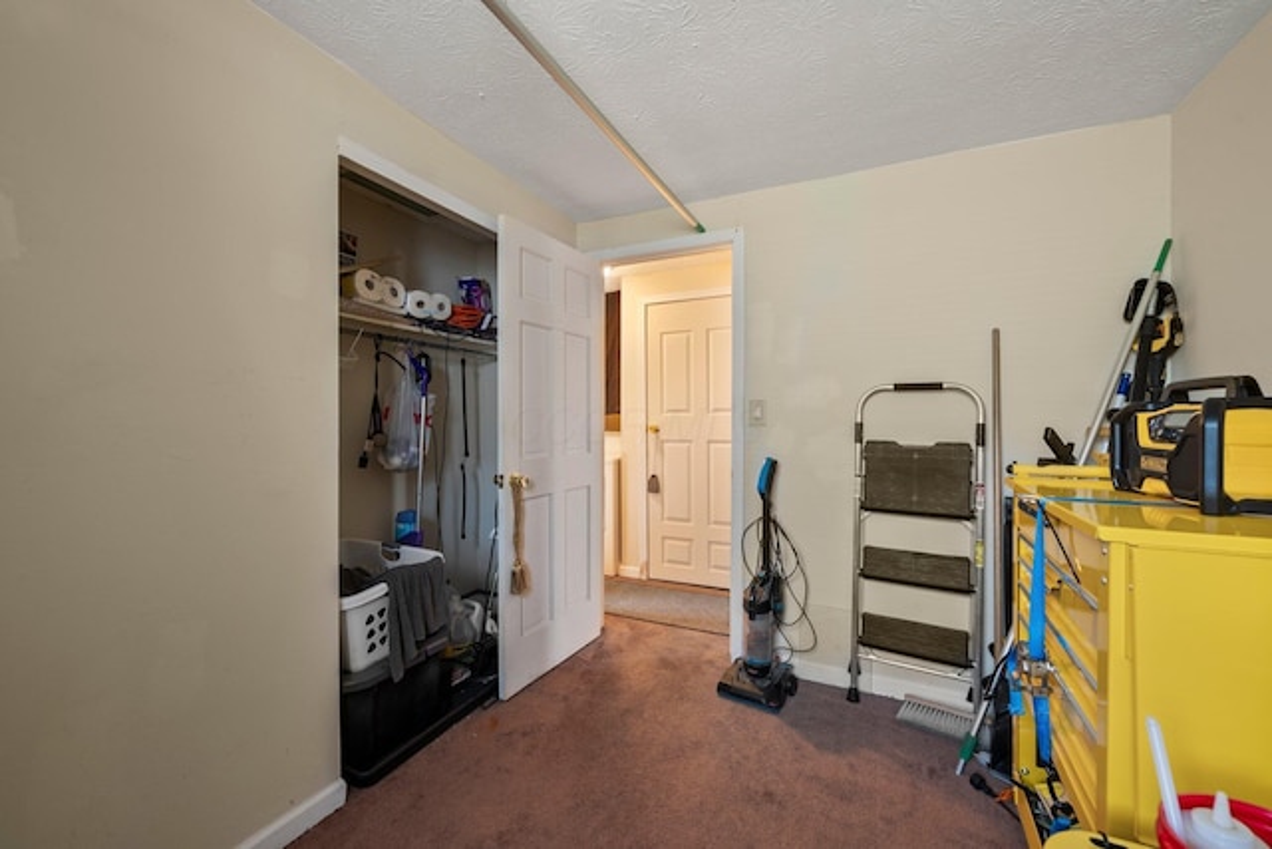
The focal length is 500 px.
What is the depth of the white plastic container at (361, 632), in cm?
170.0
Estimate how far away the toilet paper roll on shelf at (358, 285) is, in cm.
191.8
